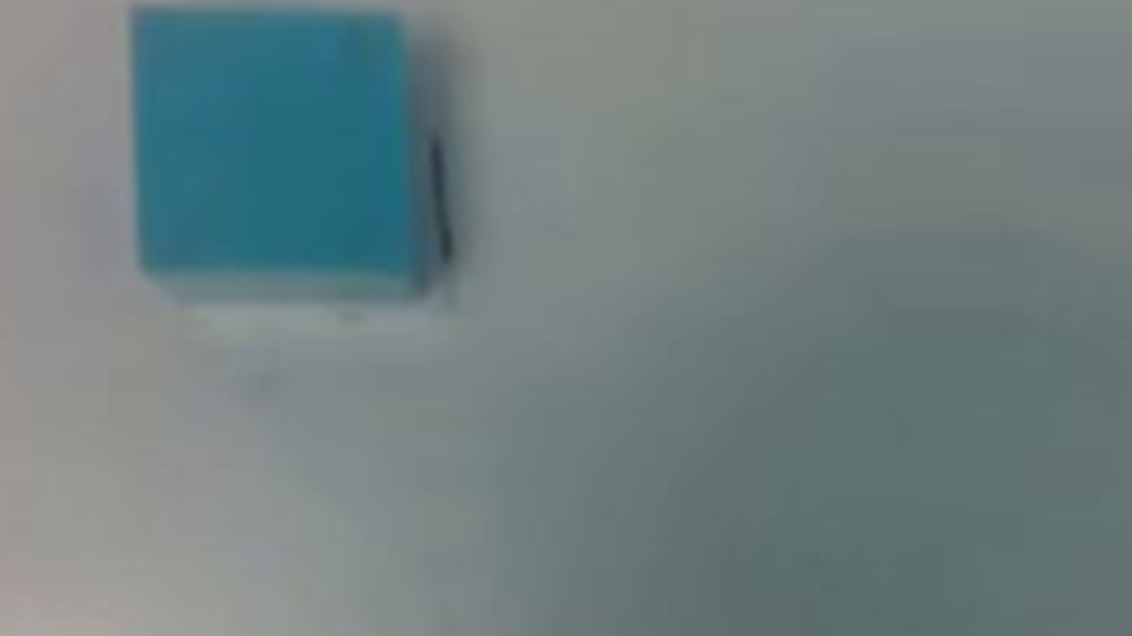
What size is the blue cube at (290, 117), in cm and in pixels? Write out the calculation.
Actual size ~ 4.5 cm
Endpoints: (290, 7), (290, 300)
Size in pixels = 300 - 7 = 293 px
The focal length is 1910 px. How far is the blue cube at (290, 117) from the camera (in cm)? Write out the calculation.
Depth = focal length * actual size / size in pixels = 1910 * 4.5 / 293 = 29.3 cm
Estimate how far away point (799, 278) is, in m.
0.35
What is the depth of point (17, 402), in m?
0.33
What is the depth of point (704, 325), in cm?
34.6
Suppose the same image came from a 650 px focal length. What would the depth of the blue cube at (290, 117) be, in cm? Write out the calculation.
Depth = focal length * actual size / size in pixels = 650 * 4.5 / 293 = 10.0 cm
